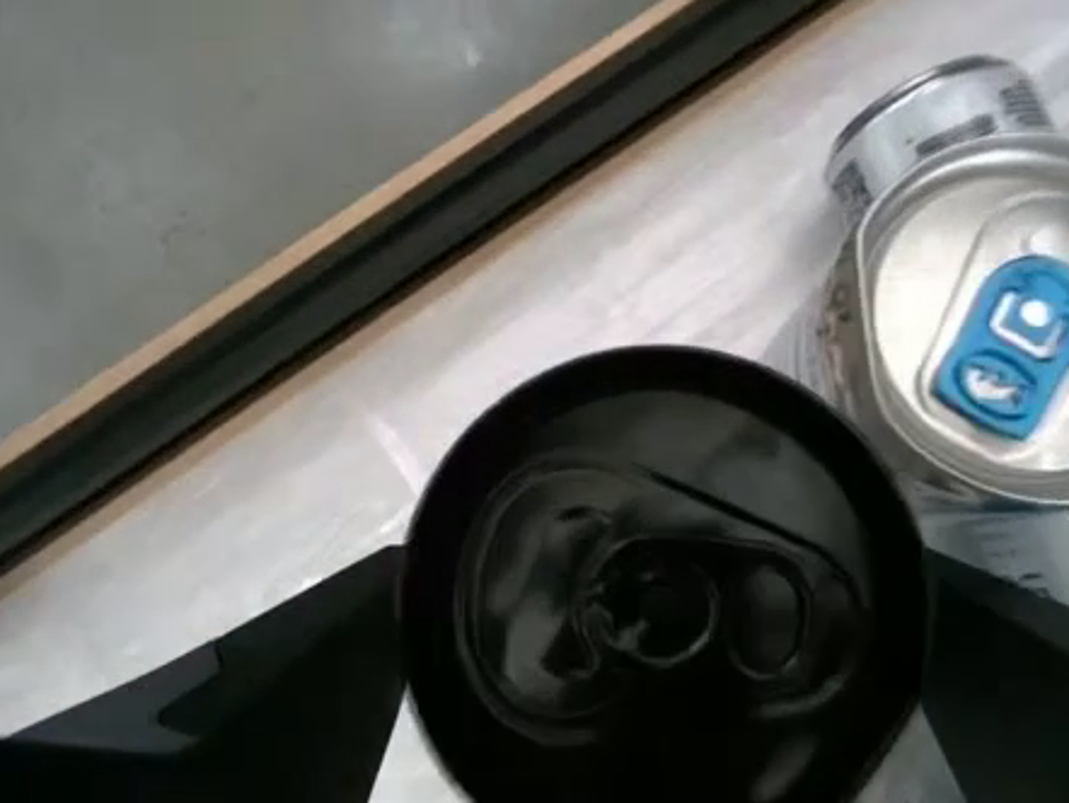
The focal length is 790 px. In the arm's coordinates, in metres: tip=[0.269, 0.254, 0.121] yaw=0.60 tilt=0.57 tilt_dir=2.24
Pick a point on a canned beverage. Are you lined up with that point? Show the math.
Canned beverage: pixel (1012, 337)
Spot straight below the gripper: (652, 577)
Error right in the image: about 0.048 m
Error up in the image: about 0.030 m
Image right, in the arm's axes = (cos(yaw), sin(yaw)) = (cos(0.60), sin(0.60)) = (0.825, 0.565)
Image up, in the arm's axes = (-sin(yaw), cos(yaw)) = (-0.565, 0.825)
Move = error right * image right + error up * image up = 0.048 * (0.825, 0.565) + 0.030 * (-0.565, 0.825) = (0.023, 0.052) m
New position = tip + move = (0.269, 0.254) + (0.023, 0.052) = (0.292, 0.306) m
Length of the move = sqrt(0.023^2 + 0.052^2) = 0.057 m
Lined up (within 0.02 m)? 0.057 >= 0.02, so no
